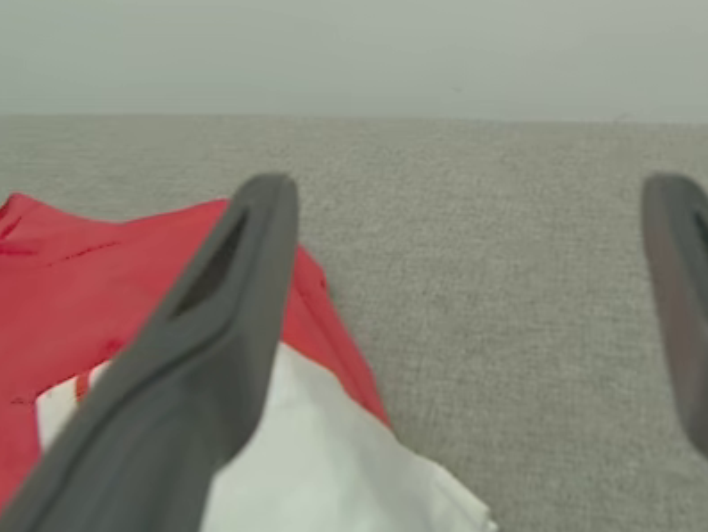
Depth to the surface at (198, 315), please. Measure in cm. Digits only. 8.9
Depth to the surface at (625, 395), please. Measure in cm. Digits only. 27.8
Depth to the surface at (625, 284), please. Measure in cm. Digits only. 32.4
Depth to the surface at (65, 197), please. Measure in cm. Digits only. 44.3
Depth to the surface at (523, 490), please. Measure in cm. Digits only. 25.6
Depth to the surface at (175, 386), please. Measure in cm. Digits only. 8.3
